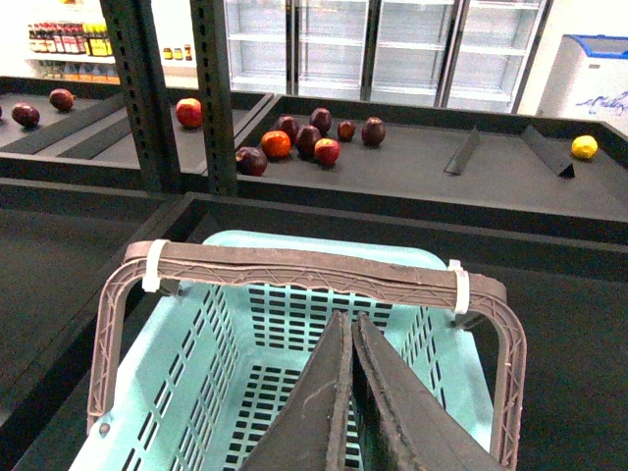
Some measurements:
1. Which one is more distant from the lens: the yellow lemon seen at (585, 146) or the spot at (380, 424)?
the yellow lemon seen at (585, 146)
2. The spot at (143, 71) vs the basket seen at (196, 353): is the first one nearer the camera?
no
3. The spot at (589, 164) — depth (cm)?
120.4 cm
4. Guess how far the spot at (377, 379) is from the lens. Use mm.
76 mm
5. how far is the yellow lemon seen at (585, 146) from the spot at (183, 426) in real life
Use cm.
136.4 cm
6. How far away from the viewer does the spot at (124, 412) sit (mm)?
285 mm
